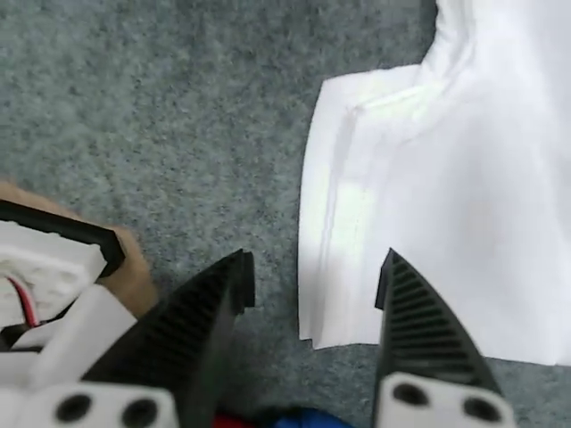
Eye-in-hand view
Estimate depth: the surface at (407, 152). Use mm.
I'd estimate 143 millimetres.

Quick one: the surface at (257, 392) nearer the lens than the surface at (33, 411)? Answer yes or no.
no

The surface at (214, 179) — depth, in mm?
That's 149 millimetres.

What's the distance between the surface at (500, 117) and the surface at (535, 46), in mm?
I'd say 23 millimetres.

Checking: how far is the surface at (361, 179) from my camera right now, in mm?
148 millimetres from the camera.

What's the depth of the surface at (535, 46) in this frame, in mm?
Approximately 127 millimetres.

